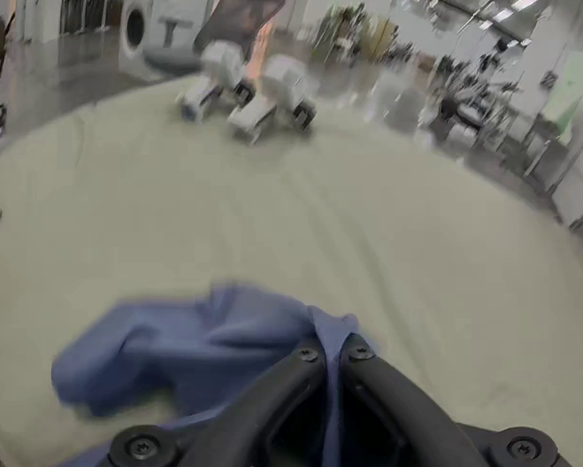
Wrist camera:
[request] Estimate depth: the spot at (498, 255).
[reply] 48.0 centimetres
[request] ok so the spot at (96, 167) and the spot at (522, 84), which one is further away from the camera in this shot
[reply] the spot at (522, 84)
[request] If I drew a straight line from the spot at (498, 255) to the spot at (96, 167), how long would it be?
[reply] 83.7 centimetres
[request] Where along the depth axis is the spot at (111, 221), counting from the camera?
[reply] 34.7 centimetres
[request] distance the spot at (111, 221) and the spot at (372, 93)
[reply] 391.1 centimetres
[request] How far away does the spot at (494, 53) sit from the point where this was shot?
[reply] 234.7 centimetres
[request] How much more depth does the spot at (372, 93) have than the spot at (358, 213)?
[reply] 294.6 centimetres
